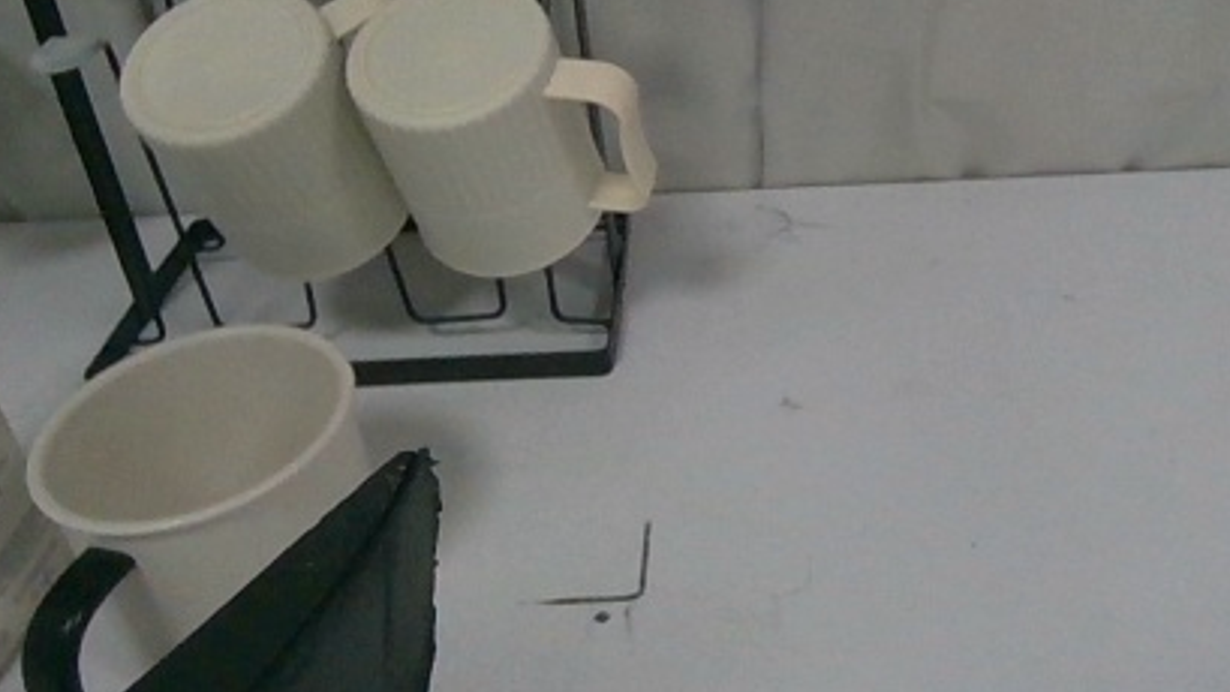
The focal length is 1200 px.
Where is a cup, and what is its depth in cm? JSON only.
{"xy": [193, 461], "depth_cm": 41.0}
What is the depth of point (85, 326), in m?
0.557
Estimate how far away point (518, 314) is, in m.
0.543
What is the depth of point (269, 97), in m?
0.415
